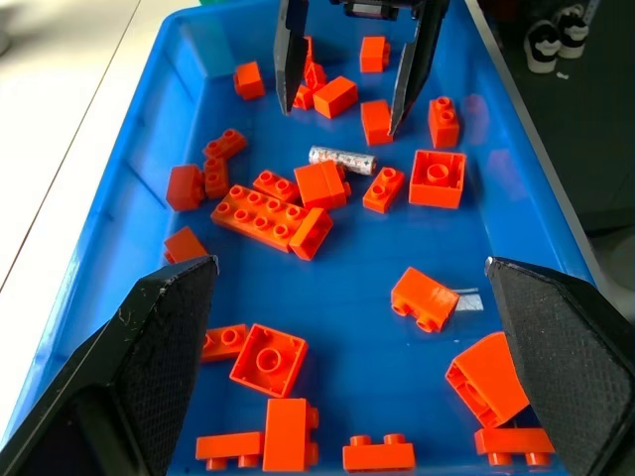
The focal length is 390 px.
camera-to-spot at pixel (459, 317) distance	197mm
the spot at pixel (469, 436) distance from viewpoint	167mm
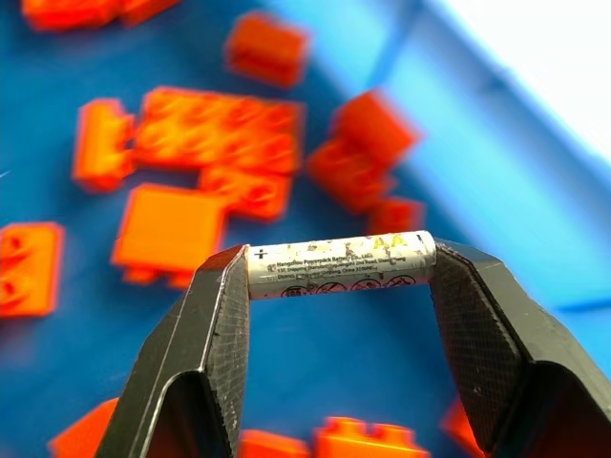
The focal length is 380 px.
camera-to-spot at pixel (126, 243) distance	130mm
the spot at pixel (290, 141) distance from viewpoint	160mm
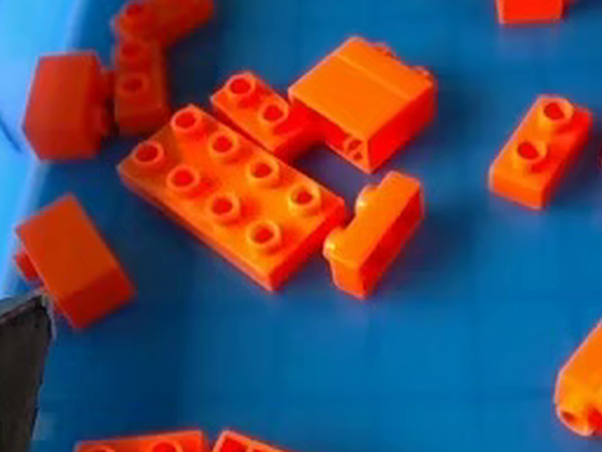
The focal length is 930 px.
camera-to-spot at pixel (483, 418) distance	204mm
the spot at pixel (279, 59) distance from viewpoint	276mm
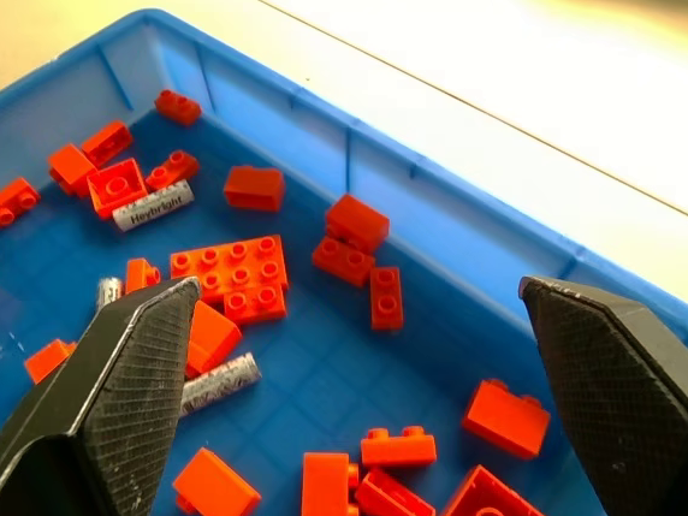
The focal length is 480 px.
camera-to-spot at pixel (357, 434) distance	203mm
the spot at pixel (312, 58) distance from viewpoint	332mm
